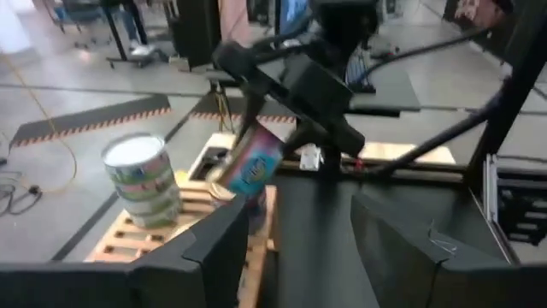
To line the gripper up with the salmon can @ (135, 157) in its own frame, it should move 8 inches to the left and 3 inches down.
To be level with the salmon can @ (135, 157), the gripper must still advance 10 inches.
